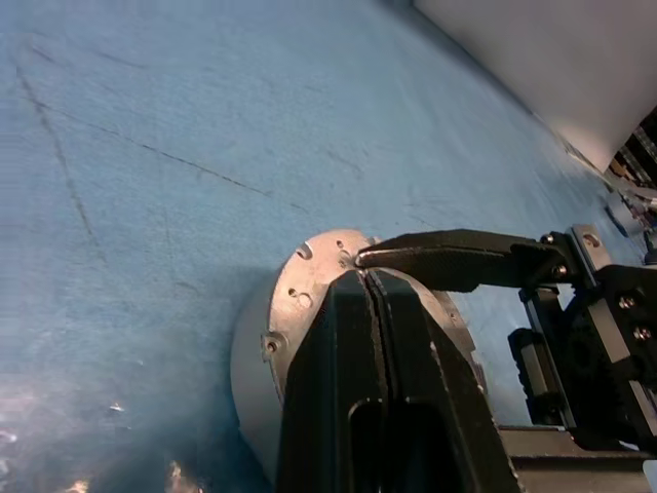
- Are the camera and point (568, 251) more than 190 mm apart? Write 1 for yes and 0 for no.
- 0
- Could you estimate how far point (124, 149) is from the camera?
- 15.3 cm or so.
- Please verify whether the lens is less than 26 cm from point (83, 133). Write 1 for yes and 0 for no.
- 1
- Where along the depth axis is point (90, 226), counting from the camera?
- Maybe 13.0 cm.
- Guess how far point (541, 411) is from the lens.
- About 14.4 cm.
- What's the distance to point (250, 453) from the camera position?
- 12.4 cm.
